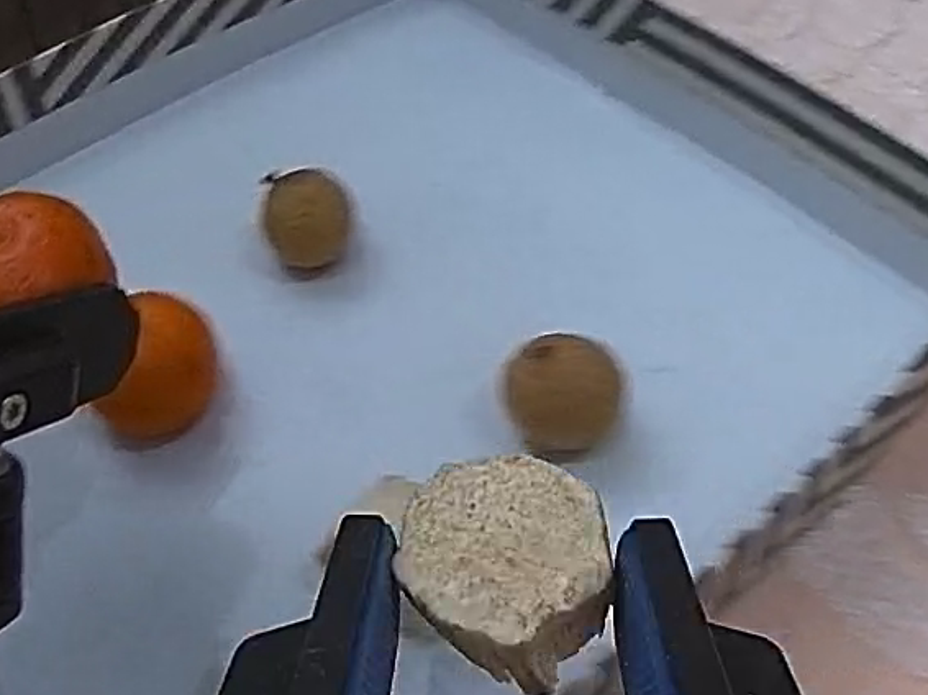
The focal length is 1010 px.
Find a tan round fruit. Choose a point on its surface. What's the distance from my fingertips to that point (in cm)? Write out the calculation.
Where the fingertips would meet: at (494, 574), depth ≈ 12.9 cm
Tan round fruit: at (564, 386), depth ≈ 20.0 cm
Forward = object depth - fingertip depth = 20.0 - 12.9 = 7.1 cm
Right of the fingertips ≈ 1.5 cm
Down from the fingertips ≈ -1.9 cm
Total distance = sqrt(forward^2 + right^2 + down^2) = sqrt(7.1^2 + 1.5^2 + (-1.9)^2) = 7.5 cm
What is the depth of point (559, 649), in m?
0.113
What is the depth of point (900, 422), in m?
0.206
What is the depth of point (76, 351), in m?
0.145
